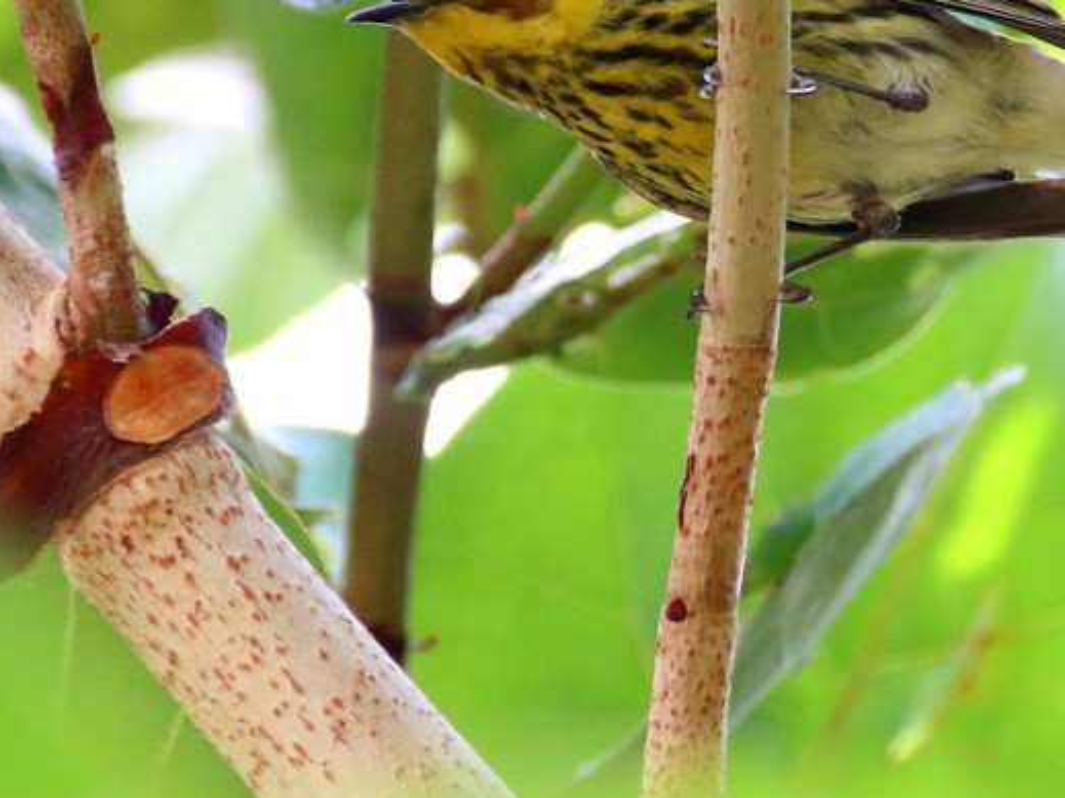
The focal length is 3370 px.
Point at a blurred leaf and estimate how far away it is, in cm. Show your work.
Location: (842, 536)
Endpoints: (729, 716), (1006, 372)
Span in the image = sqrt((1006 - 729)**2 + (716 - 372)**2) = 442 px
True span ~ 5.4 cm
Depth = focal length * true span / span in the image = 3370 * 5.4 / 442 = 41.2 cm
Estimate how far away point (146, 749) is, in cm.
36.5
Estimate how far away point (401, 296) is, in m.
0.451
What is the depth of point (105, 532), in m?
0.318
